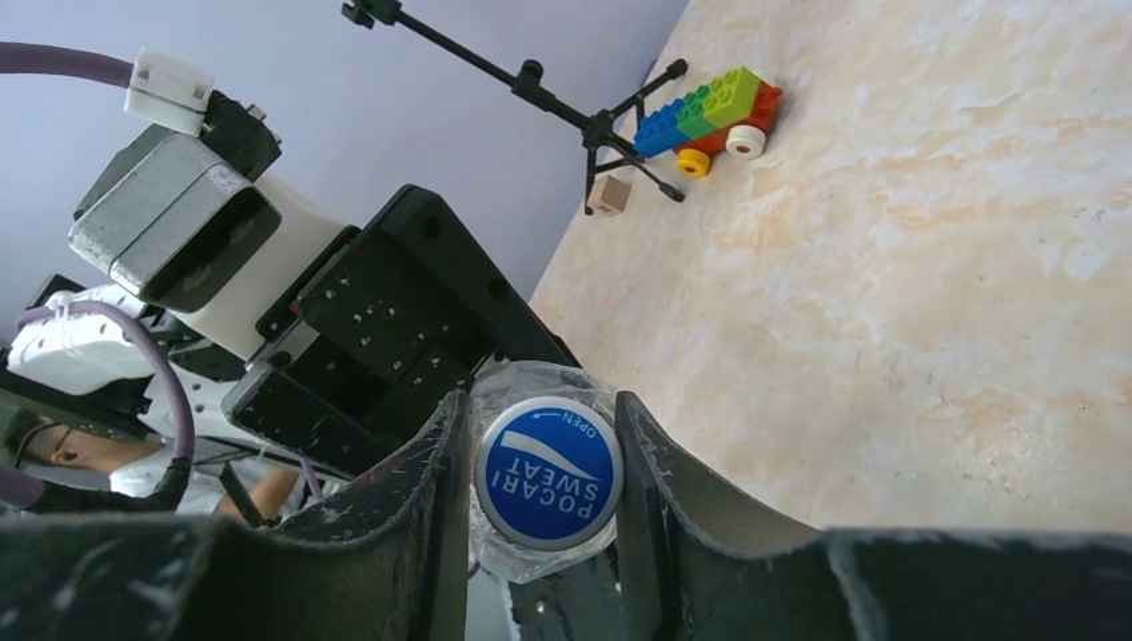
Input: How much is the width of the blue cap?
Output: 2.8 cm
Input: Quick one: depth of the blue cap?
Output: 10.9 cm
